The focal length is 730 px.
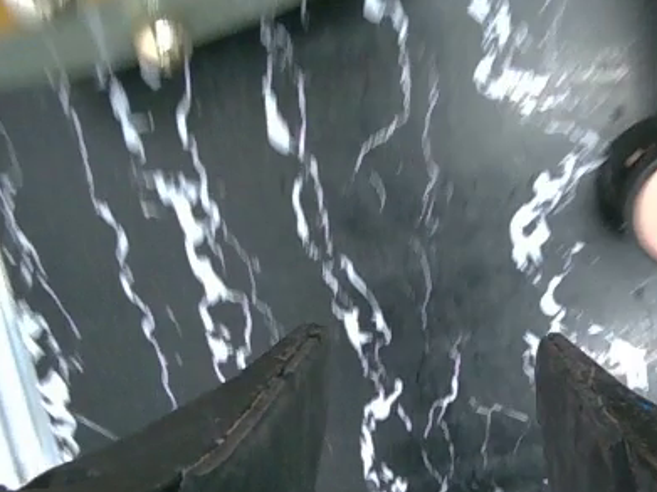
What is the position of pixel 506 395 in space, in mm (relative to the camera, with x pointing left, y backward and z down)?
(-83, -327, 69)

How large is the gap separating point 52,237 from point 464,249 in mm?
197

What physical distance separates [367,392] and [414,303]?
0.157 ft

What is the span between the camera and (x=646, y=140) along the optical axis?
0.305m

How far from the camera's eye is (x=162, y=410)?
0.365 m

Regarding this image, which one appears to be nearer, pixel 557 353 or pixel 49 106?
pixel 557 353

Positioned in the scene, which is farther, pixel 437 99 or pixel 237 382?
pixel 437 99

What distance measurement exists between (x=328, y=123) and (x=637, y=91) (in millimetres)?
139

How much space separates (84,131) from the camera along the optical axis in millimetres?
362

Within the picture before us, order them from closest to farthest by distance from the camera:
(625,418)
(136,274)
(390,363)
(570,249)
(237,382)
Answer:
(625,418)
(237,382)
(570,249)
(390,363)
(136,274)

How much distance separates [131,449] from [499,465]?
0.274 meters

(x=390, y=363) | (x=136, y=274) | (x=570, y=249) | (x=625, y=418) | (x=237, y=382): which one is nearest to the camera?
(x=625, y=418)

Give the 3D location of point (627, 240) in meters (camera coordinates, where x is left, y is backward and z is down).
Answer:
(-0.134, -0.310, -0.002)

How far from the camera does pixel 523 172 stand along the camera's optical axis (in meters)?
0.318

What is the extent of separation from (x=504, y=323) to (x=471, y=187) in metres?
0.064

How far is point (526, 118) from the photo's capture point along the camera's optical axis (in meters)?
0.316

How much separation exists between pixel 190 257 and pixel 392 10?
14.7cm

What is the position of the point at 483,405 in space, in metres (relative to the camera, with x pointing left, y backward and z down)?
(-0.072, -0.330, 0.074)

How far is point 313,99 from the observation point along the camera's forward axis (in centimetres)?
33.6

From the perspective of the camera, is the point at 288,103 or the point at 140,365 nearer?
the point at 288,103

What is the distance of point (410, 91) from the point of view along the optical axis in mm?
326

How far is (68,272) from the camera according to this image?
36.9cm

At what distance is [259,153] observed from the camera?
1.129 feet
